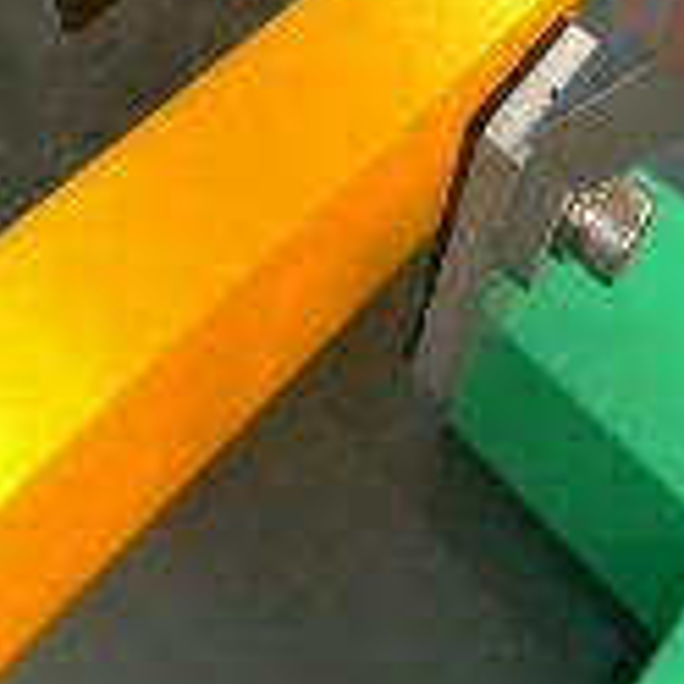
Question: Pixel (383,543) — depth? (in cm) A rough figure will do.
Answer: Estimated at 17cm.

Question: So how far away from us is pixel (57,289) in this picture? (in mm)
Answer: Close to 149mm.

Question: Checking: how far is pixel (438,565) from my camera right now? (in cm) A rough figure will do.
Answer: It's roughly 17cm from the lens.

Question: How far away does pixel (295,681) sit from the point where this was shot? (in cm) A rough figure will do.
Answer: 16cm, roughly.

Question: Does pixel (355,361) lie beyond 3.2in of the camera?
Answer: Yes

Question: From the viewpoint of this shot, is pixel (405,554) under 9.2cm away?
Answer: No

